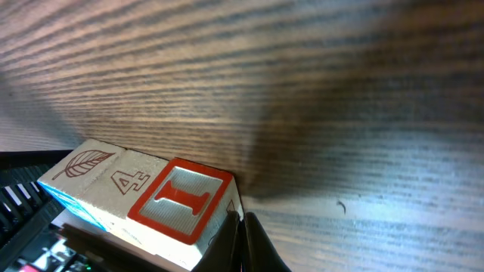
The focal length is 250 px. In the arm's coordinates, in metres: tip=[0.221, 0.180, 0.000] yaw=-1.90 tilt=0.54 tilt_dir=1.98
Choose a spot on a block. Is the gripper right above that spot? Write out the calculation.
Block: at (177, 214)
Where the gripper would land: (250, 201)
Error right in the picture ≈ -0.018 m
Error up in the picture ≈ 0.013 m, after correcting for the viewing angle (in raw pixels, the point is below the landing spot)
Picture right, in the arm's axes = (cos(yaw), sin(yaw)) = (cos(-1.90), sin(-1.90)) = (-0.323, -0.946)
Picture up, in the arm's axes = (-sin(yaw), cos(yaw)) = (0.946, -0.323)
Move = error right × picture right + error up × picture up = -0.018 × (-0.323, -0.946) + 0.013 × (0.946, -0.323) = (0.018, 0.013) m
Target = tip + move = (0.221, 0.180) + (0.018, 0.013) = (0.239, 0.193) m
Length of the move = √(0.018² + 0.013²) = 0.022 m
Lined up (within 0.02 m)? 0.022 ≥ 0.02, so no
